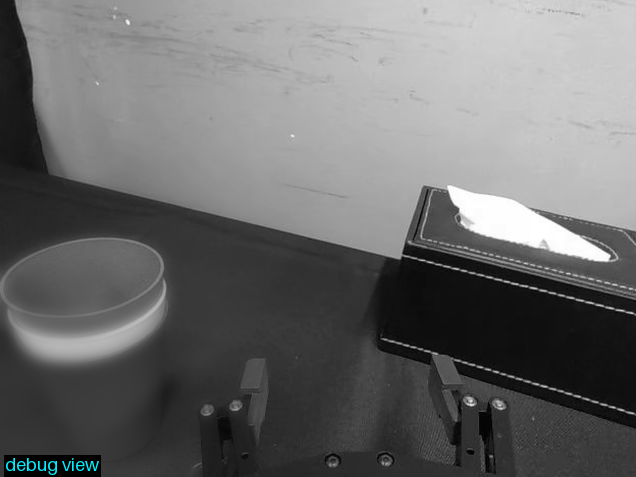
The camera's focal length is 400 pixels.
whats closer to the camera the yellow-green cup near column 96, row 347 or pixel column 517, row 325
yellow-green cup near column 96, row 347
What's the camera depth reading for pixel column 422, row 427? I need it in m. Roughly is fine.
0.25
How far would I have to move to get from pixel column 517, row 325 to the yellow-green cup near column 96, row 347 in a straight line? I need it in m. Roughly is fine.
0.24
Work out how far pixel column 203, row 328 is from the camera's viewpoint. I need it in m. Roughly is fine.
0.31
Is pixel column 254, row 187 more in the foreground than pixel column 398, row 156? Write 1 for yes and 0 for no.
0
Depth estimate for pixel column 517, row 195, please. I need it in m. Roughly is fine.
0.61
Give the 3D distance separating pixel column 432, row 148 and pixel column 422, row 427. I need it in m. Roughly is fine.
0.47
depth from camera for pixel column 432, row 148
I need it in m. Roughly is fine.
0.62
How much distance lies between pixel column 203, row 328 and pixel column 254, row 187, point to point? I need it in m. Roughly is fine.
0.48
